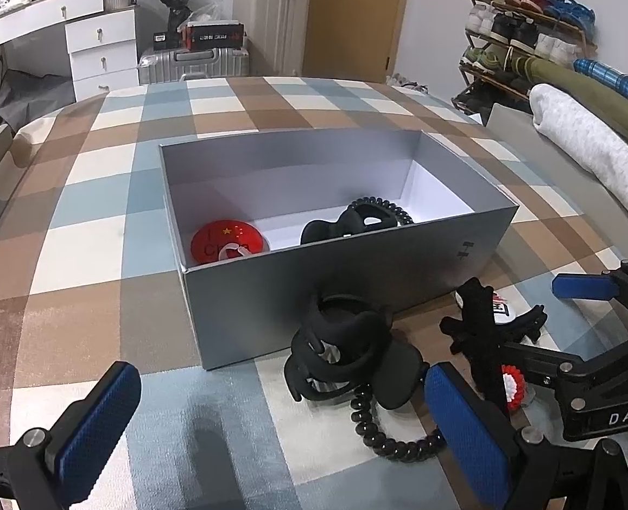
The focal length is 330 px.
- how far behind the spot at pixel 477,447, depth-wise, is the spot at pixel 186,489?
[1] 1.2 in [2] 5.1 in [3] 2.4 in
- 1
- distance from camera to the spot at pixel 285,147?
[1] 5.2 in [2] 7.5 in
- 2
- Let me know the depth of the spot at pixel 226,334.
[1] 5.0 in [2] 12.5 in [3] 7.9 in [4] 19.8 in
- 1
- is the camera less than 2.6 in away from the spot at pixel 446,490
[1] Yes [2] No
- 2
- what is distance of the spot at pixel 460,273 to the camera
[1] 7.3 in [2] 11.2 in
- 1
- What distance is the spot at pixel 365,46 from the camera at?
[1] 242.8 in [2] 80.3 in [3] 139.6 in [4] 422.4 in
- 2
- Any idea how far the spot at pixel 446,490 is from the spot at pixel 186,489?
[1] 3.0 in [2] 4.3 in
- 2
